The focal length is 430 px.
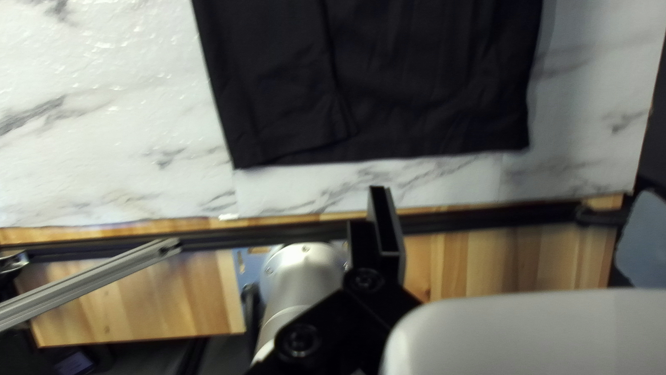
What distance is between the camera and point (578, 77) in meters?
0.461

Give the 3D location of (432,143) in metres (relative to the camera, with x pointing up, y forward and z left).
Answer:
(0.048, 0.482, -0.110)

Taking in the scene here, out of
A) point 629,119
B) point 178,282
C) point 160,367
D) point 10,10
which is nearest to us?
point 10,10

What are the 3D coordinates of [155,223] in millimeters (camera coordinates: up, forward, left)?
(-44, 522, 216)

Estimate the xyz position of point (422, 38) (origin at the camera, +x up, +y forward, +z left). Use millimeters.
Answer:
(151, 445, -91)

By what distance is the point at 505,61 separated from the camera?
449mm

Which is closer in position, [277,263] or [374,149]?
[374,149]

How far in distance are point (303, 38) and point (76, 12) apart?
0.753ft

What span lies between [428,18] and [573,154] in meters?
0.226

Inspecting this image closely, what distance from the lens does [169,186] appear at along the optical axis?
501 mm

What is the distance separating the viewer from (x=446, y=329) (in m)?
0.074

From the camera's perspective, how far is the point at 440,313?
0.077 m

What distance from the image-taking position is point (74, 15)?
43.5 cm

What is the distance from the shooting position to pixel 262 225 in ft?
1.719

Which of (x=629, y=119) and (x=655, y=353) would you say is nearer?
(x=655, y=353)

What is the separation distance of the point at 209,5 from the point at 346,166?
21.8cm

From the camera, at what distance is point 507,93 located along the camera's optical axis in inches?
18.06

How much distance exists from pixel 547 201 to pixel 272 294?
0.338 meters

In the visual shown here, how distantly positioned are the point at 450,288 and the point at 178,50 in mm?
429

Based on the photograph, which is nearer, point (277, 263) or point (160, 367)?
point (277, 263)

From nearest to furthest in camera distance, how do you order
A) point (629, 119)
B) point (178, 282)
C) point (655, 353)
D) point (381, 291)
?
point (655, 353) < point (381, 291) < point (629, 119) < point (178, 282)

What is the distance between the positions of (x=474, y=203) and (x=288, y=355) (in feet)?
1.495

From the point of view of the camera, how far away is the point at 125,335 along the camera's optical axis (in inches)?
23.03
